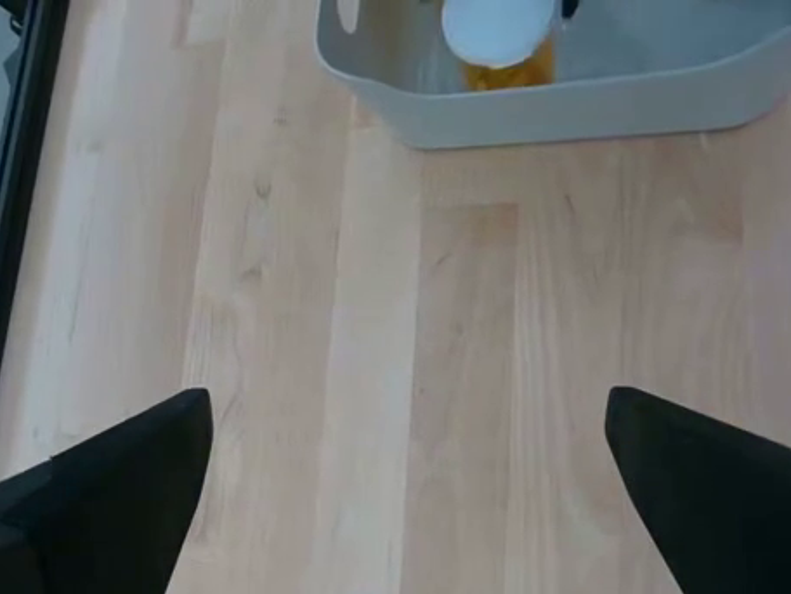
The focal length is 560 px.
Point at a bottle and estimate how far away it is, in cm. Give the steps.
Pixel: (493, 28)
Edges: (448, 45), (552, 45)
Apparent size = 552 - 448 = 104 px
True size ~ 4.1 cm
Depth = focal length * true size / apparent size = 560 * 4.1 / 104 = 22.1 cm
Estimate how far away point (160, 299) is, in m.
0.345
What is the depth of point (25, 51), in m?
0.415
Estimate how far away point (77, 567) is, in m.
0.066
